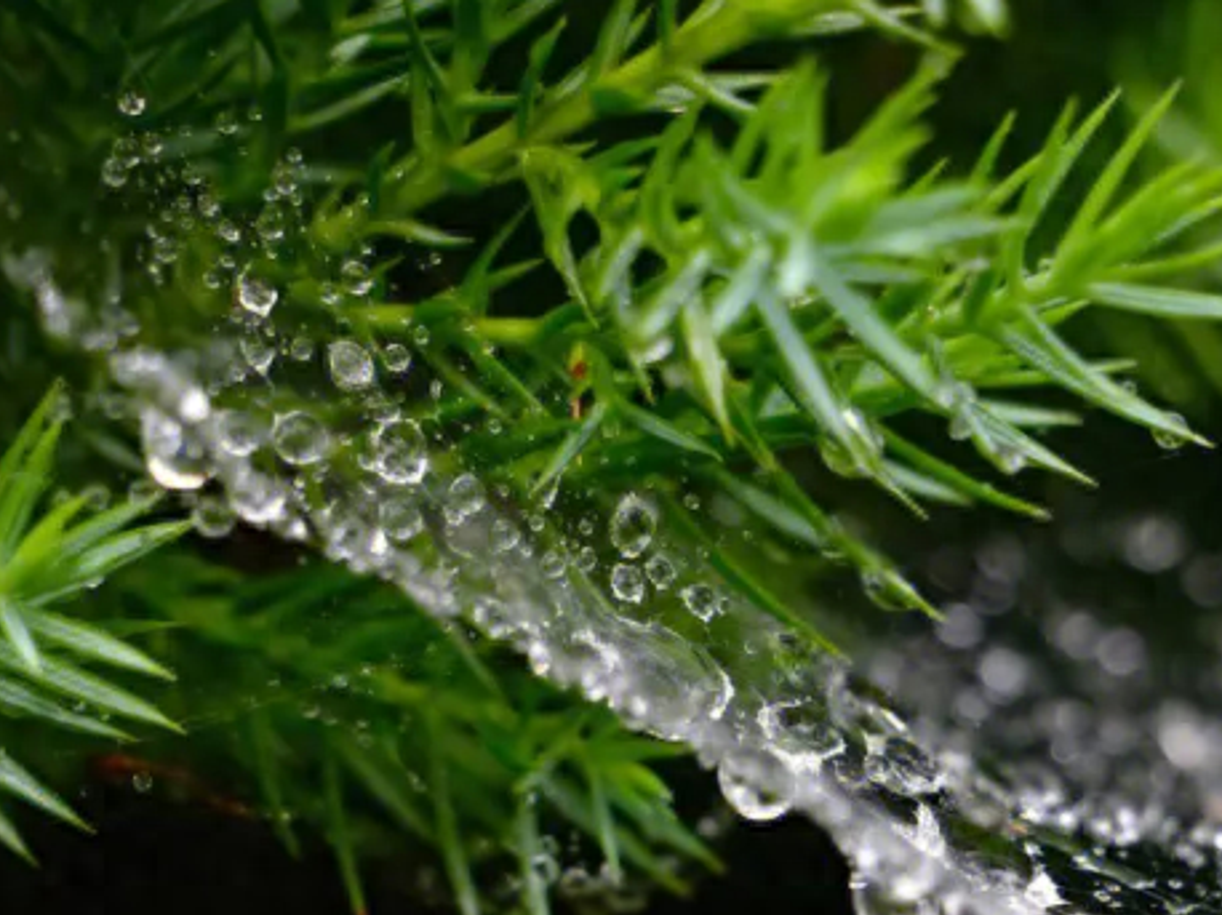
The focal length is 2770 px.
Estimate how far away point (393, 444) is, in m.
0.082
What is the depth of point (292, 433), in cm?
8.3
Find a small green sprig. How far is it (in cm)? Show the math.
Position in the image: (412, 742)
Endpoints: (129, 593), (689, 881)
Apparent span = sqrt((689 - 129)^2 + (881 - 593)^2) = 630 px
Real span ≈ 2.0 cm
Depth = focal length * real span / apparent span = 2770 * 2.0 / 630 = 8.8 cm
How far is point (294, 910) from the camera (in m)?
0.118
